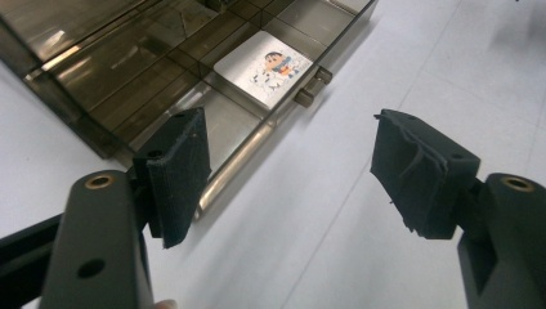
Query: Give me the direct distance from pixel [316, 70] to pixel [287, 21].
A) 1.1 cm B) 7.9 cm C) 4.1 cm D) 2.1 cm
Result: B
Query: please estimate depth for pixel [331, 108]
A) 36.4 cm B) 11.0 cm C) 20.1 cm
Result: C
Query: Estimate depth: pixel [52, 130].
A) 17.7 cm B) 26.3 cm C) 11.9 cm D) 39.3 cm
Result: A
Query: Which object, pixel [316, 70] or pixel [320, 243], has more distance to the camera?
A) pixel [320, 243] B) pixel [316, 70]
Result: B
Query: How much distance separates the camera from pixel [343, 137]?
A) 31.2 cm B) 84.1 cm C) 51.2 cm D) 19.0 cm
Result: D
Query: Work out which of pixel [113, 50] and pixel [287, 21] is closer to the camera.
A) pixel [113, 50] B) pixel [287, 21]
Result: A
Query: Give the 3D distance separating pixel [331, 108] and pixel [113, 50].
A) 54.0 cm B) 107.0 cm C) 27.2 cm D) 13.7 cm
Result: D
